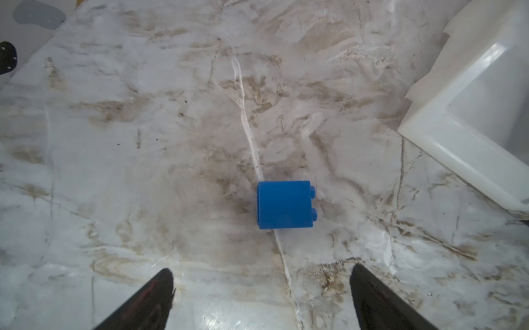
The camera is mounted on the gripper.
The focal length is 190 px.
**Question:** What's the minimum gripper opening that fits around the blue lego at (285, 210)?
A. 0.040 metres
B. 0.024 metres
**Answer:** A

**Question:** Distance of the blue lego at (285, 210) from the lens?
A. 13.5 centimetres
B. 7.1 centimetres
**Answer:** A

